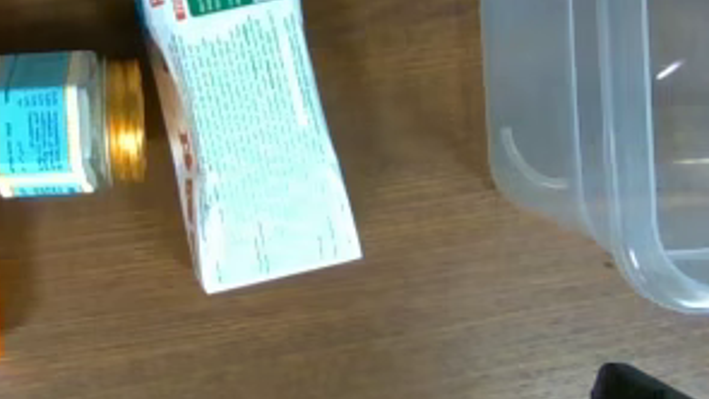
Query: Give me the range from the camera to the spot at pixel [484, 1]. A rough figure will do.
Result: 11 in
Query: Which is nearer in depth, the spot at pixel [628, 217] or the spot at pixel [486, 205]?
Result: The spot at pixel [628, 217]
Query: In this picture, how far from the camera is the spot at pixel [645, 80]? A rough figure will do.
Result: 7 in
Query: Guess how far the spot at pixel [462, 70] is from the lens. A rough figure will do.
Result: 11 in
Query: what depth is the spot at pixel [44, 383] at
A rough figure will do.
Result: 10 in
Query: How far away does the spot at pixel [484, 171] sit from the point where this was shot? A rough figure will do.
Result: 11 in
